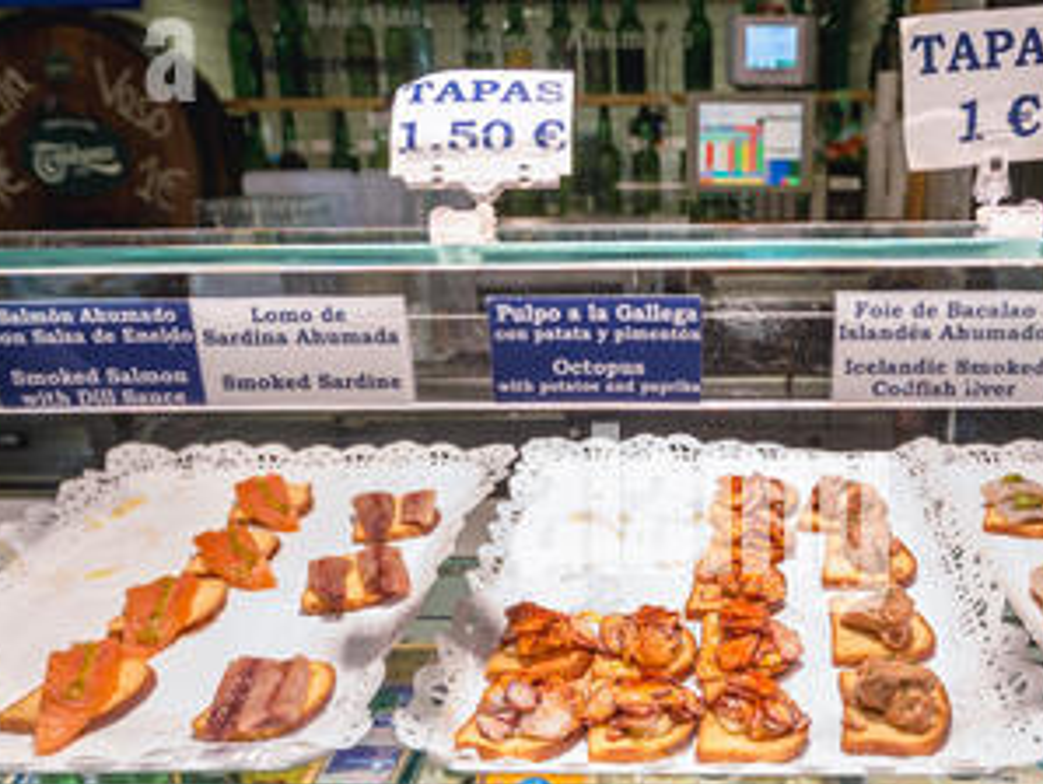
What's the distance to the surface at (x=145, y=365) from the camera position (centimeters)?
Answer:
Roughly 91.2 cm
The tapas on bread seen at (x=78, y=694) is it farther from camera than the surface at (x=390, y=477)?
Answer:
No
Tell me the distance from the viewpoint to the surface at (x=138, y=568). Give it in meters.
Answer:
Roughly 1.104 m
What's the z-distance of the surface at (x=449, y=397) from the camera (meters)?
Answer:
Roughly 0.938 m
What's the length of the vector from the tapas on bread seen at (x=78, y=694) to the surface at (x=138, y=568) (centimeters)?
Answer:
Roughly 20.2 cm
